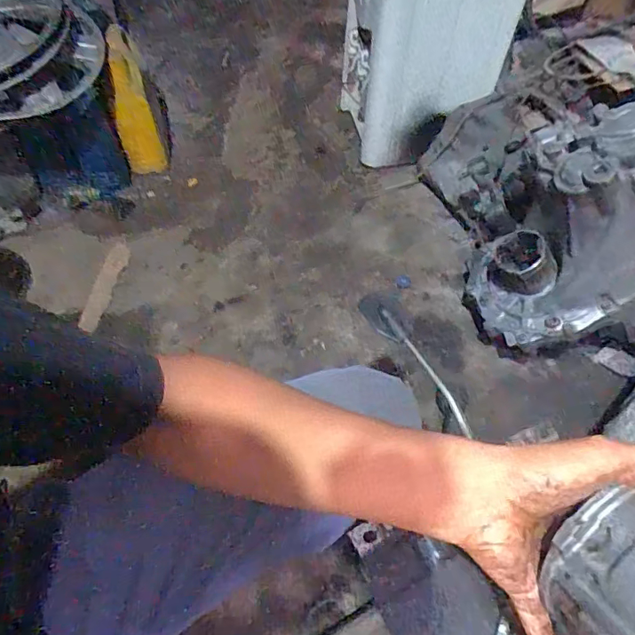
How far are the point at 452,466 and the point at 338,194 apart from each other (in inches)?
41.10

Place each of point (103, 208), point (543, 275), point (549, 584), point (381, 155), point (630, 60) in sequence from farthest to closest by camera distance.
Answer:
1. point (381, 155)
2. point (103, 208)
3. point (630, 60)
4. point (543, 275)
5. point (549, 584)

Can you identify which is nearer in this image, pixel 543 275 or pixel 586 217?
pixel 586 217

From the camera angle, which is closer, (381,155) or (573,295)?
(573,295)

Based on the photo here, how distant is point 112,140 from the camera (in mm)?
1132

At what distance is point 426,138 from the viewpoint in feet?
4.404

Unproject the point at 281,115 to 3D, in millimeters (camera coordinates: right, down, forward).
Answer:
(-101, -576, 1409)

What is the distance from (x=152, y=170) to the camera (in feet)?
3.990

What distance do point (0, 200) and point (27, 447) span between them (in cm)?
93.2

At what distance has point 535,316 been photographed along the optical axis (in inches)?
33.77

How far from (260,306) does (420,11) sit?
0.742m

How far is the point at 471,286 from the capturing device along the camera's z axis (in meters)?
1.002

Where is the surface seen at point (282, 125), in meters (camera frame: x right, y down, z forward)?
(-0.098, -0.543, 1.402)

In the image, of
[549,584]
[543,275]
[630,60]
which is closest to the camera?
[549,584]

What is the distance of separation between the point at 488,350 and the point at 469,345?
39 mm

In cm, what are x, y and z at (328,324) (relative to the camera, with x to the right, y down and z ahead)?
(2.2, 1.5, 104.7)

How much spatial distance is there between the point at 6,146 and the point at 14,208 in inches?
5.16

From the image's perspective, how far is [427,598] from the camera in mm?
410

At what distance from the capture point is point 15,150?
105.6cm

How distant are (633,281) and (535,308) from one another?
0.150 metres

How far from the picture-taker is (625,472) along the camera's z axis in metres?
0.280

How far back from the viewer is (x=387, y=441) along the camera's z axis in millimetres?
314

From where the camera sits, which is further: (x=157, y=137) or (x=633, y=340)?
(x=157, y=137)
